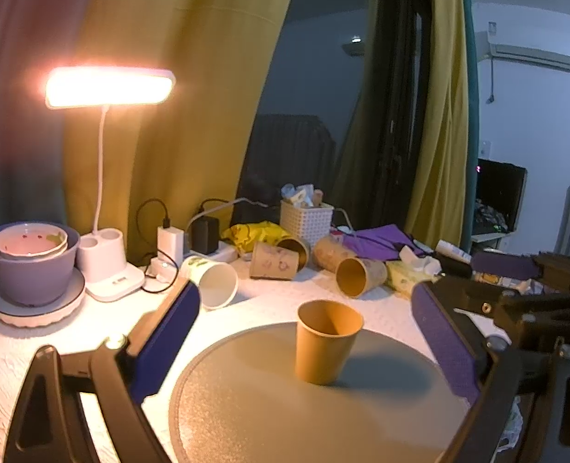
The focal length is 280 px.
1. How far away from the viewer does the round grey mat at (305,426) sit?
Estimated at 21.9 cm.
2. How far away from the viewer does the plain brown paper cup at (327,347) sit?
Estimated at 25.2 cm.
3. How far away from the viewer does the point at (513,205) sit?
Estimated at 140.8 cm.
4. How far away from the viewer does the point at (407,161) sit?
Estimated at 115.9 cm.
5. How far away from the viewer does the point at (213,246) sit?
Estimated at 53.8 cm.
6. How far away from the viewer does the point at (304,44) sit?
Estimated at 86.2 cm.
